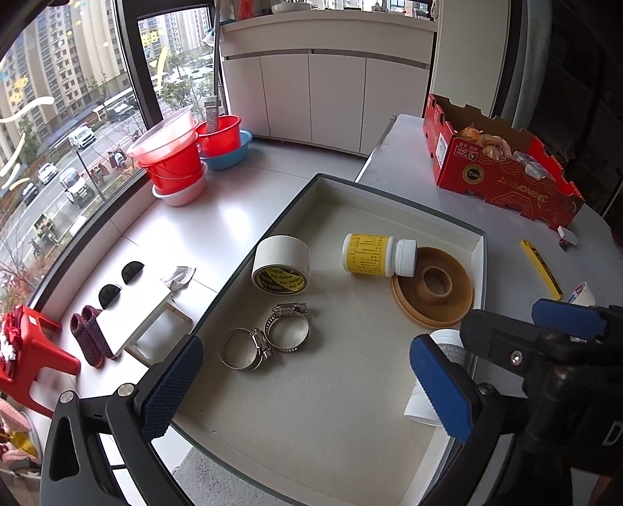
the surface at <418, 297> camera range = 19.6 cm
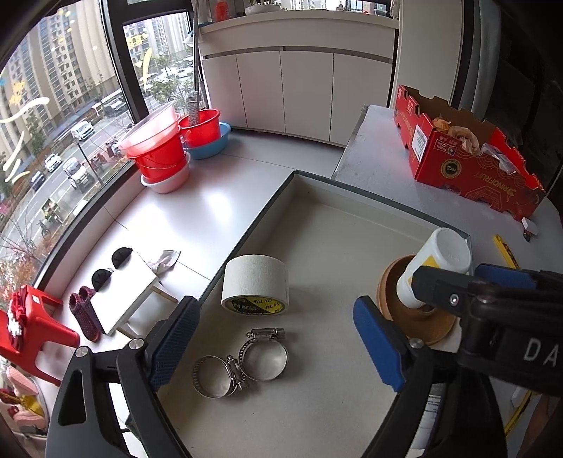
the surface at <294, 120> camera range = 113.6 cm
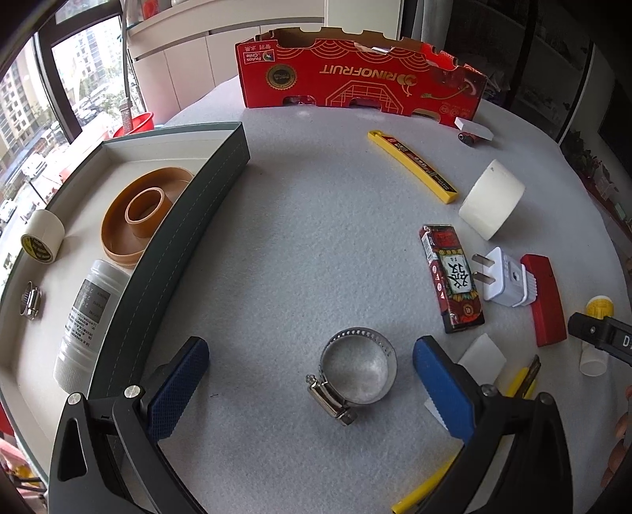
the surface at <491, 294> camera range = 11.3 cm
